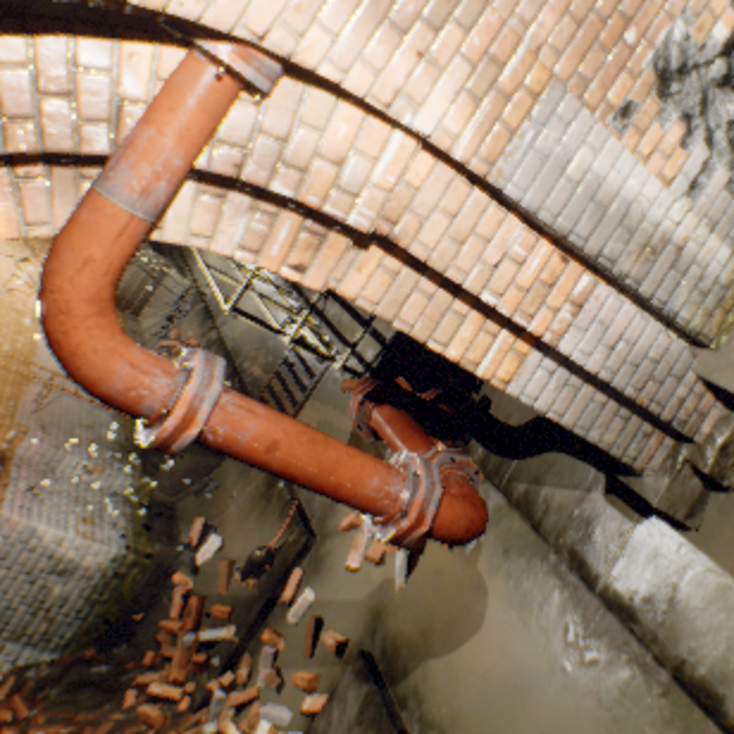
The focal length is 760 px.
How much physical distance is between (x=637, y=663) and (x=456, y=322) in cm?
234

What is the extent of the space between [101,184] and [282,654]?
577cm

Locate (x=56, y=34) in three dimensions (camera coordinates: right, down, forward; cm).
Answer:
(-88, -97, 230)

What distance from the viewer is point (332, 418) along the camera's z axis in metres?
8.69

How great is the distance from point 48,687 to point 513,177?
7.90 metres

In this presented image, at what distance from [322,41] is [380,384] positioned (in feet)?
8.58

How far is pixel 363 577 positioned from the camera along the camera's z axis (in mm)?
6808

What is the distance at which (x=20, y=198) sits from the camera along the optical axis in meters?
2.59

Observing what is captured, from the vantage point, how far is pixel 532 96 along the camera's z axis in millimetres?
2701

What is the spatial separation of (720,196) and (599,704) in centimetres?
287

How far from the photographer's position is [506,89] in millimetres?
2656

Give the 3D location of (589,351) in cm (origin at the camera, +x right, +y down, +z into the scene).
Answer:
(101, -7, 331)

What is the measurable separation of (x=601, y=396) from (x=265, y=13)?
2.33 m

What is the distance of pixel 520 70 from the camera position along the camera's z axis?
2645mm

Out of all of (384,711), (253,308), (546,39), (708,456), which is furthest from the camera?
(253,308)

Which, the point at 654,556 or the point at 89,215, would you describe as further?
the point at 654,556

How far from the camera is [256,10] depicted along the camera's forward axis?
222cm

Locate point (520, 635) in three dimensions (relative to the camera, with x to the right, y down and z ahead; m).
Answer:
(1.03, 1.71, 5.02)

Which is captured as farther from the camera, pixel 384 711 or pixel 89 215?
pixel 384 711

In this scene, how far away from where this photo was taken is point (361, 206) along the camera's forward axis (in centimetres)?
276

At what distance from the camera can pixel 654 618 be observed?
160 inches

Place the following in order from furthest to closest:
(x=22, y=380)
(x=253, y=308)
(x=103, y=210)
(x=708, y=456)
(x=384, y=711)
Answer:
(x=253, y=308)
(x=22, y=380)
(x=384, y=711)
(x=708, y=456)
(x=103, y=210)

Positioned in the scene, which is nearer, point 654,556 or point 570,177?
point 570,177
